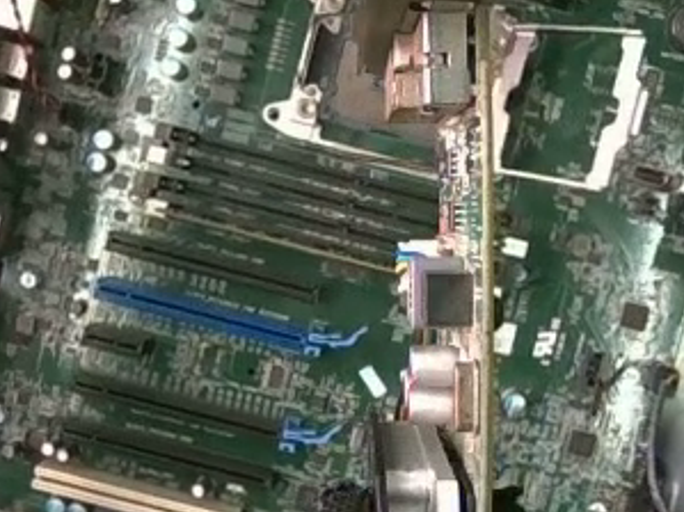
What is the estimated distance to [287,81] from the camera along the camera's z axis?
37.8cm

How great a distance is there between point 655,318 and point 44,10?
0.924 feet

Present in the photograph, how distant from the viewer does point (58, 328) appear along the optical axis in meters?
0.384

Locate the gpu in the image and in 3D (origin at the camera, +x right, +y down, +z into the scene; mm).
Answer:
(460, 312), at (19, 9, 141)

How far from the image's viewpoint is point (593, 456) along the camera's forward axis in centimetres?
38.2

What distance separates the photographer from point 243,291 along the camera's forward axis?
0.380 m

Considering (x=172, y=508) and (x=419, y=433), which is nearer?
(x=419, y=433)

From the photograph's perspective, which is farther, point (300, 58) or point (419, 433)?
point (300, 58)

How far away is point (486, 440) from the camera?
13.1 centimetres

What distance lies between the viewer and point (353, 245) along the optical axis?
378 mm

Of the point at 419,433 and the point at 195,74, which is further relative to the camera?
the point at 195,74

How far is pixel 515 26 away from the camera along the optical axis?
36.4cm

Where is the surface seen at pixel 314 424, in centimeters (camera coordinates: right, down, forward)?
(-1.1, 7.1, 38.3)

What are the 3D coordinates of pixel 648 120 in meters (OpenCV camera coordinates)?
(0.130, -0.058, 0.376)

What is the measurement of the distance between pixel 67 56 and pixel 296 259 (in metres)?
0.124

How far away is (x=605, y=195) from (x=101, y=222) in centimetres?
21.2

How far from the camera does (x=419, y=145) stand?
0.377 meters

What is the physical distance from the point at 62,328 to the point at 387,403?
0.141m
